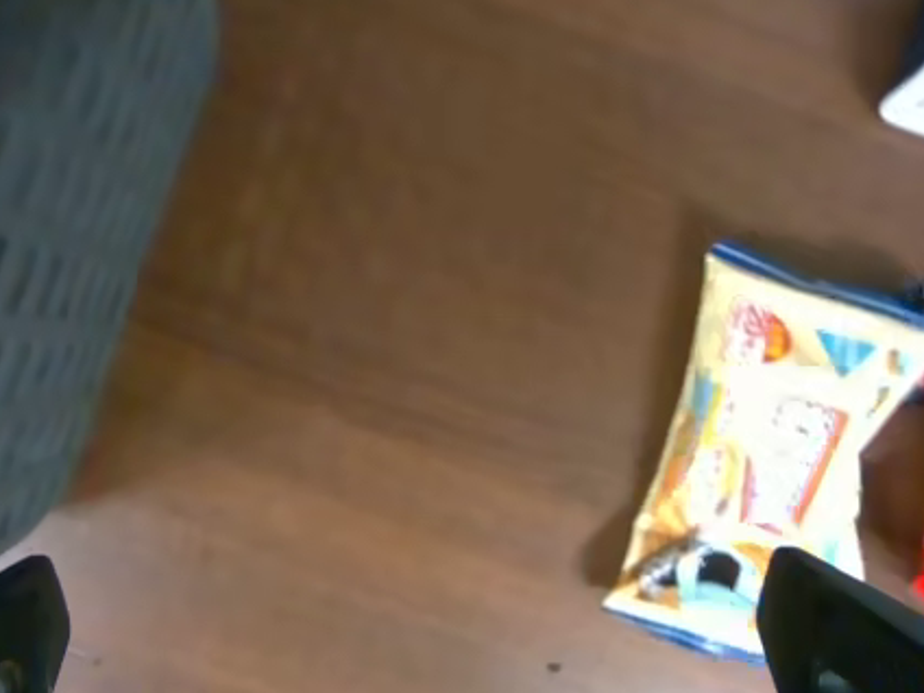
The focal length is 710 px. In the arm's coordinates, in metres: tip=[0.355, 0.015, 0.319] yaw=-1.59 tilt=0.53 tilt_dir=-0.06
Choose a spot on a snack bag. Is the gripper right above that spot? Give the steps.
Snack bag: pixel (816, 351)
Spot straight below the gripper: (403, 436)
Gap right in the picture ≈ 0.226 m
Gap up in the picture ≈ 0.050 m
Picture right, in the arm's axes = (cos(yaw), sin(yaw)) = (cos(-1.59), sin(-1.59)) = (-0.019, -1.000)
Picture up, in the arm's axes = (-sin(yaw), cos(yaw)) = (1.000, -0.019)
Move = gap right × picture right + gap up × picture up = 0.226 × (-0.019, -1.000) + 0.050 × (1.000, -0.019) = (0.046, -0.227) m
Target = tip + move = (0.355, 0.015) + (0.046, -0.227) = (0.401, -0.212) m
Length of the move = √(0.046² + (-0.227)²) = 0.232 m
Lined up (within 0.02 m)? 0.232 ≥ 0.02, so no
